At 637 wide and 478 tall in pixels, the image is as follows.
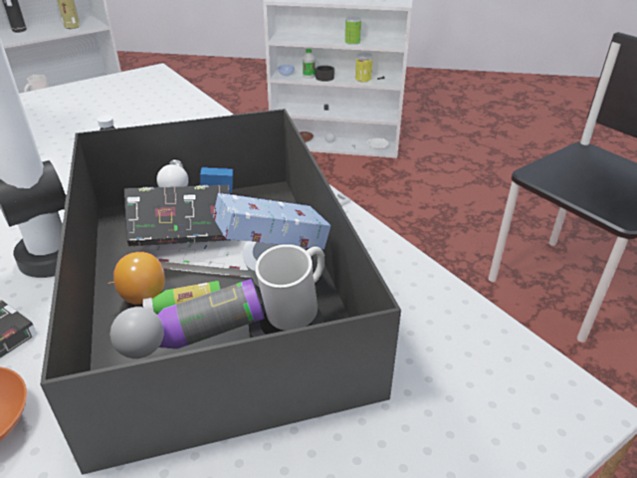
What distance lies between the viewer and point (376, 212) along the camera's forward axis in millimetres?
2483

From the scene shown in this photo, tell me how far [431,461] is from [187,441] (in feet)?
0.995

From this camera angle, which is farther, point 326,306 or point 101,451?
point 326,306

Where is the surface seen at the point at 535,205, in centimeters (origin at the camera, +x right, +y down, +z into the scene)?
(98.9, -15.2, 253.1)

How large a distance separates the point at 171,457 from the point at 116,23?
408.9cm

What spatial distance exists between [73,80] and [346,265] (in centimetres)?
204.5

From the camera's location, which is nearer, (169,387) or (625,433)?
(169,387)

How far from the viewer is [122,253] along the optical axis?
101.3 centimetres

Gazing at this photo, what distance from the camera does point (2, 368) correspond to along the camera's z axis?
75.4cm

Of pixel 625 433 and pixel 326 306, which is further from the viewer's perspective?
pixel 326 306

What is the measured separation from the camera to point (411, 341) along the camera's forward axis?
84.8 centimetres

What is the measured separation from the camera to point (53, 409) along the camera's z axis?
59.7cm

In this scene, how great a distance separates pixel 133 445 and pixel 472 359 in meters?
0.477

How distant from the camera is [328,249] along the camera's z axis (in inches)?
37.03

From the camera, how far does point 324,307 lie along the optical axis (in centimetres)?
90.2

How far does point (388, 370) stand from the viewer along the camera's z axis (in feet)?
2.370

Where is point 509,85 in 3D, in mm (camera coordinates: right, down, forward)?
(1263, -1019, 3687)
